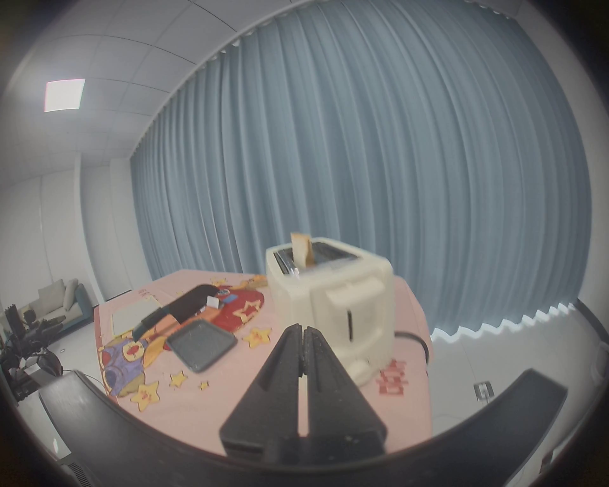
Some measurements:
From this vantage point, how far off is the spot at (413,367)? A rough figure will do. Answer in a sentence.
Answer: I'd say 0.17 m.
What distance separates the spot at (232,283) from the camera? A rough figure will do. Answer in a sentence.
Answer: Its depth is about 0.59 m.
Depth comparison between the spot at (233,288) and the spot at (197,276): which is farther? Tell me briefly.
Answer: The spot at (197,276), by depth.
